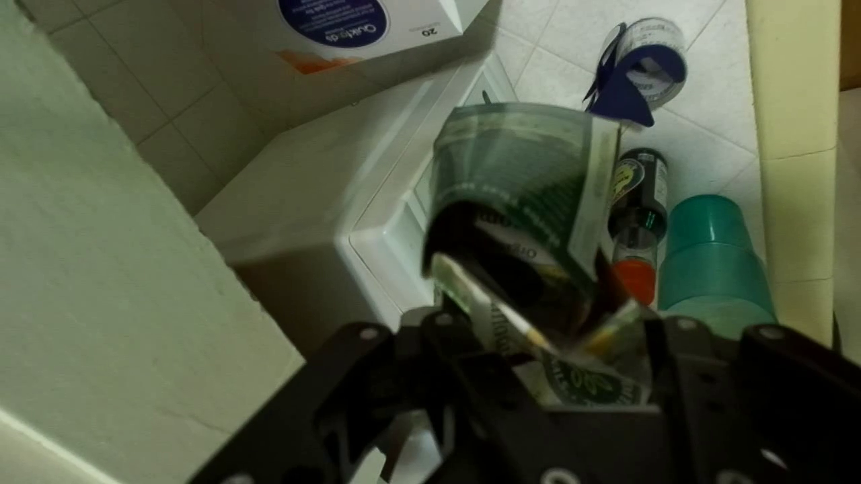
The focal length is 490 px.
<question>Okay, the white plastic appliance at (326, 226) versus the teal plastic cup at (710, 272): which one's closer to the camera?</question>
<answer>white plastic appliance</answer>
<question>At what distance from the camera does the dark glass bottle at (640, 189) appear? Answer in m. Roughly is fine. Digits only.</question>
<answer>0.43</answer>
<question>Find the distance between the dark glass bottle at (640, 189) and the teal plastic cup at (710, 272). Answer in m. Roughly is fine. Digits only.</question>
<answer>0.09</answer>
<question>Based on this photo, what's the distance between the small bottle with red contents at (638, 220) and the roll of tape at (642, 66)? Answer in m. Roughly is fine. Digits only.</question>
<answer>0.12</answer>
